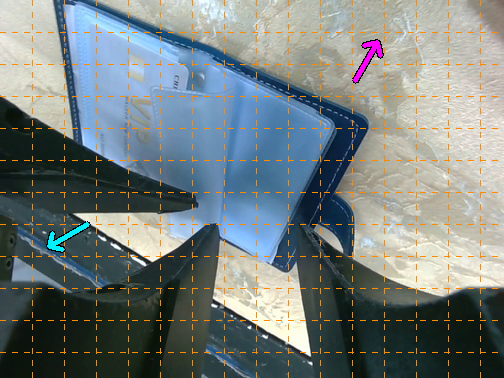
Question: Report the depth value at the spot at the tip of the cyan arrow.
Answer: It's 28.5 cm away.

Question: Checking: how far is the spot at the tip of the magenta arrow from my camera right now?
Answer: 11.5 cm or so.

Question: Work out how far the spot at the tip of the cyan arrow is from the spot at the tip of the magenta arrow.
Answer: About 31.2 cm apart.

